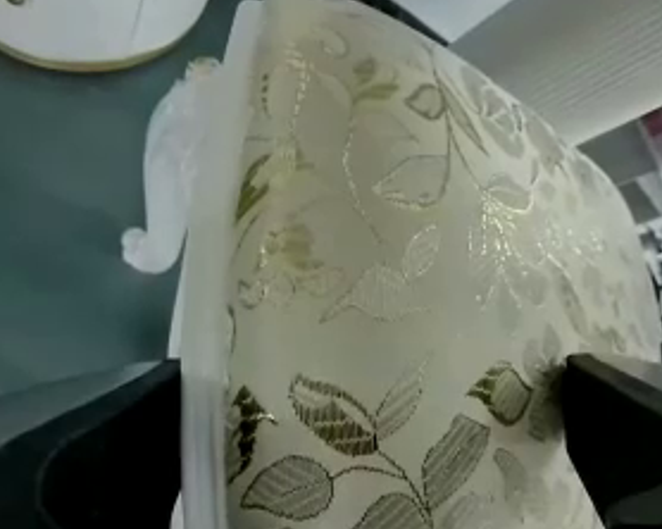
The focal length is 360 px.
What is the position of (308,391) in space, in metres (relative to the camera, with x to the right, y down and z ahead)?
(-0.005, 0.029, 0.083)

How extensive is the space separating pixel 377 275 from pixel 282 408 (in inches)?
1.58

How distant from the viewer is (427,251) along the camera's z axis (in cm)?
10.0

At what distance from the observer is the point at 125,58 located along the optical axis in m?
0.382

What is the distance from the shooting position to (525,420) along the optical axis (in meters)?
0.098

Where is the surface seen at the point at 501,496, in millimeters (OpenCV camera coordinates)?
(46, 69, 92)

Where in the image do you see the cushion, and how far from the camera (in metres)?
(396, 418), 0.088 metres

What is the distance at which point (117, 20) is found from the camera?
1.065 feet

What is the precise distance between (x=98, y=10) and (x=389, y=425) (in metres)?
0.457

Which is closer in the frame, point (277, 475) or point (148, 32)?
point (277, 475)

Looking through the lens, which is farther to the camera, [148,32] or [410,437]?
[148,32]

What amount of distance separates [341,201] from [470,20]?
946mm

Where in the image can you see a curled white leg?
[170,189]

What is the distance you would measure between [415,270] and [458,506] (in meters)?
0.066

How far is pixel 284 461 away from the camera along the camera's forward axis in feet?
0.260

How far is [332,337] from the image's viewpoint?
8.7 centimetres

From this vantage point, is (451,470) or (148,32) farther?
(148,32)

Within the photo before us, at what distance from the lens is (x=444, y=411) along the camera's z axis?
0.303 feet

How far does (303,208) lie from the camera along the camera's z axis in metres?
0.091
